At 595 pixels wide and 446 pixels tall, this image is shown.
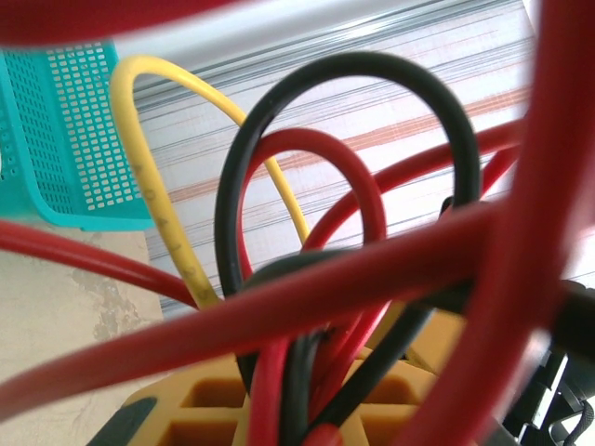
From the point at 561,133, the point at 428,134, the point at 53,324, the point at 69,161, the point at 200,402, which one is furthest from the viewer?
the point at 428,134

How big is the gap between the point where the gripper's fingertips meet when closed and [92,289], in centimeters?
51.2

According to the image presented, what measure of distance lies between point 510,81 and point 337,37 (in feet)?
1.293

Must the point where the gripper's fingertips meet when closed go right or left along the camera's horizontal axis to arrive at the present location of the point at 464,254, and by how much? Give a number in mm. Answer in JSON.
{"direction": "right", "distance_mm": 21}

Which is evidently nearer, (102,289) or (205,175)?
(102,289)

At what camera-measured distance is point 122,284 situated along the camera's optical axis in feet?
1.944

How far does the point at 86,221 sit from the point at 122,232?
29.5 centimetres

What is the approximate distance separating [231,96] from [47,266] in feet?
1.763

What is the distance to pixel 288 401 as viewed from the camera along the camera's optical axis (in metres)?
0.060

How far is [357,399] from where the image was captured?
6.2 centimetres

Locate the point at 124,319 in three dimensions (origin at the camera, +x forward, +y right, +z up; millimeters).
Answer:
(568, -268, -155)

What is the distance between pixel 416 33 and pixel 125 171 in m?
0.691

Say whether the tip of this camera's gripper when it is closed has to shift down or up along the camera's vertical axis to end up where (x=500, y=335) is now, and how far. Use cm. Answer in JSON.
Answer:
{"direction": "up", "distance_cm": 2.0}

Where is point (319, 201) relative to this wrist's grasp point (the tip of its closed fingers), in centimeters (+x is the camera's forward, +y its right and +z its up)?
(69.8, 5.5, 7.7)

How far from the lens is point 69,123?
53.1 cm

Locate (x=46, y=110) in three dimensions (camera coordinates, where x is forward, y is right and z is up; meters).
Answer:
(0.511, -0.353, 0.158)

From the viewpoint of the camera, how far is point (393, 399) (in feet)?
0.223

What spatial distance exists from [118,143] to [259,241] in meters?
0.351

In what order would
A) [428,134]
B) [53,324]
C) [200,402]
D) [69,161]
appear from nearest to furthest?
[200,402]
[53,324]
[69,161]
[428,134]

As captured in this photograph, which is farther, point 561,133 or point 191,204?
point 191,204

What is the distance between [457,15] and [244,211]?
2.153 feet

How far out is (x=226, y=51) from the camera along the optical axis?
82.8 cm

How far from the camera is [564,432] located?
0.841ft

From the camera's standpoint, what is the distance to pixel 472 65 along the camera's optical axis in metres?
0.800

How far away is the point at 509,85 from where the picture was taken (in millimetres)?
790

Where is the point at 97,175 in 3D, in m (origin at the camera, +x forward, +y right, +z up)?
(0.532, -0.291, 0.067)

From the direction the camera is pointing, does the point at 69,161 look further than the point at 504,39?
No
